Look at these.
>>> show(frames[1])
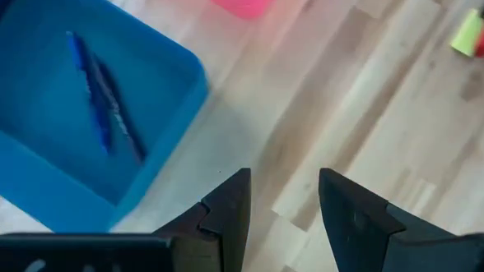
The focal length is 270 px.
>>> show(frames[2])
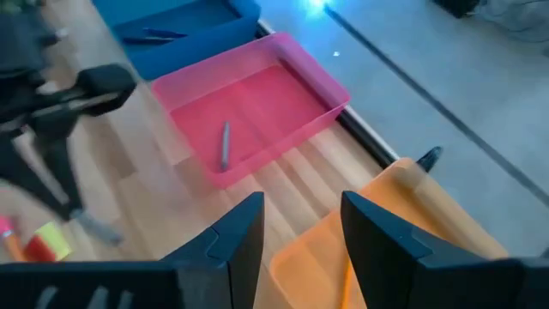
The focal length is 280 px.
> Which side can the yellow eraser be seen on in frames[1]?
right
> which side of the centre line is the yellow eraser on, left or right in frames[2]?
left
